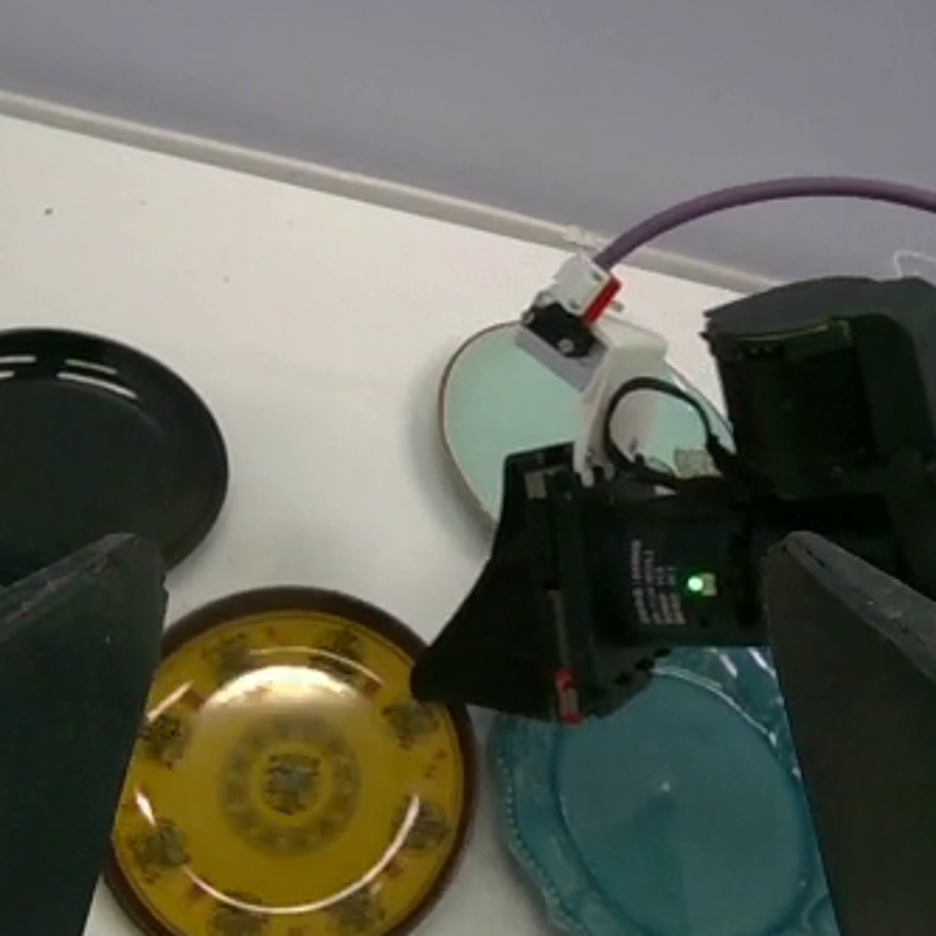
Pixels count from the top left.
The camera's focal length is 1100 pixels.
**To lose sight of the amber plate at (293, 813) as quickly as possible by panning, which way should the camera go, right or left?
A: left
B: right**
B

**In a per-half count of items, which half's total, right or left, does the teal plate at (656, 822) not add to?
A: left
B: right**
A

